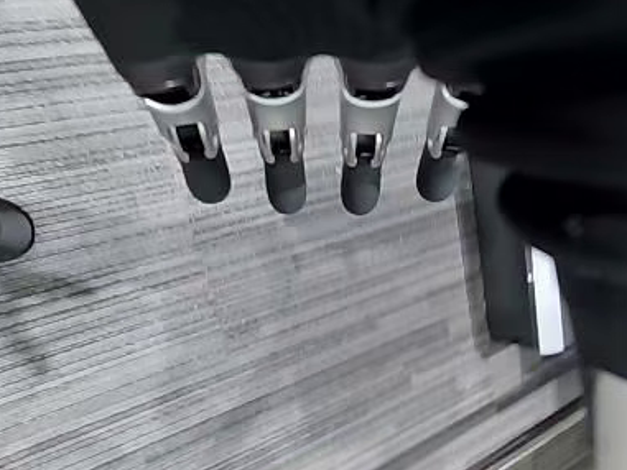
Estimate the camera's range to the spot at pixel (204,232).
About 25.2in from the camera.
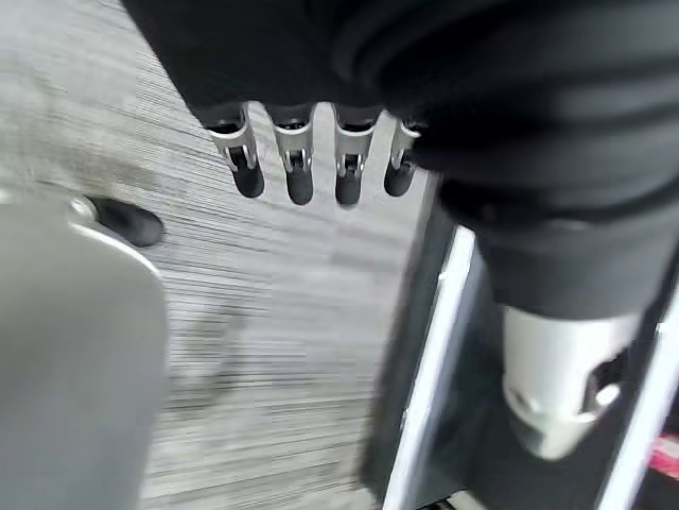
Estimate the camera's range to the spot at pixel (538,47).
About 1.5in from the camera.
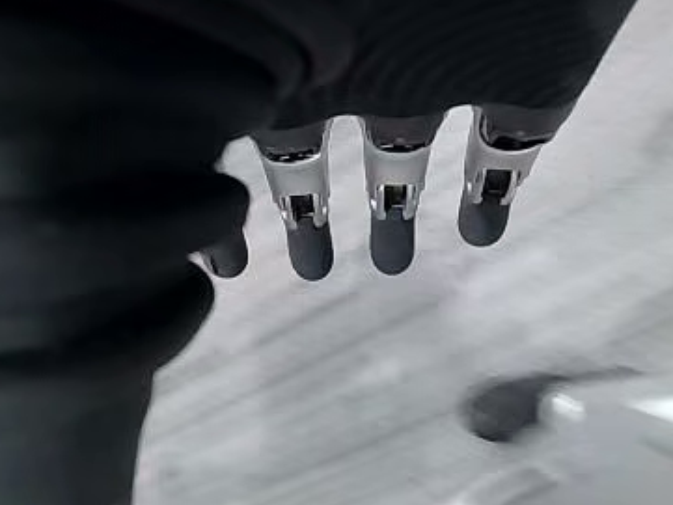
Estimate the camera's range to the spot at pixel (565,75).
About 3.5in from the camera.
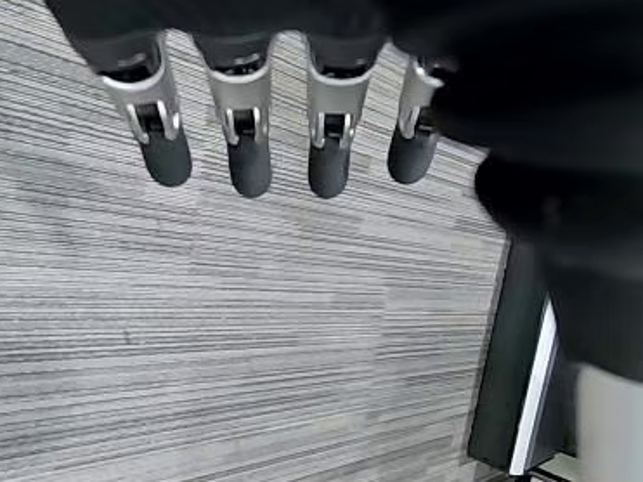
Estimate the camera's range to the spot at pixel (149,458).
About 29.0in from the camera.
